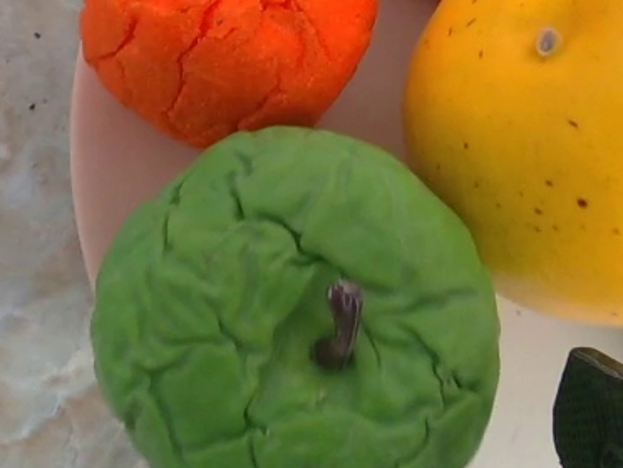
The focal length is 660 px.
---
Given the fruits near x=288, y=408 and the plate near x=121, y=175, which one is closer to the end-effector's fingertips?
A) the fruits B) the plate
A
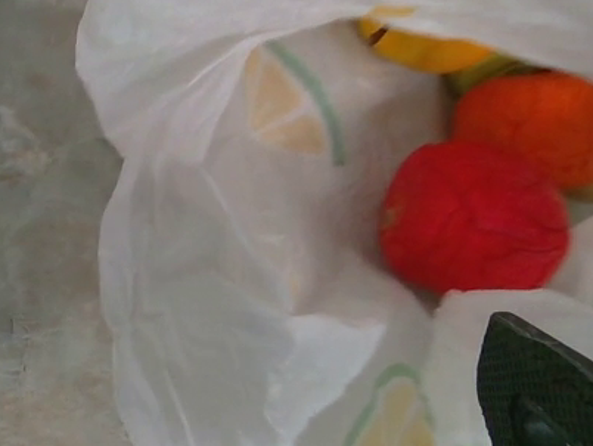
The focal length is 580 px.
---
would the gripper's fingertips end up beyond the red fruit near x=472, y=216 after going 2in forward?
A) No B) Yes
A
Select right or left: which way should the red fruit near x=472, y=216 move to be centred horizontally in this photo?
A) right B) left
B
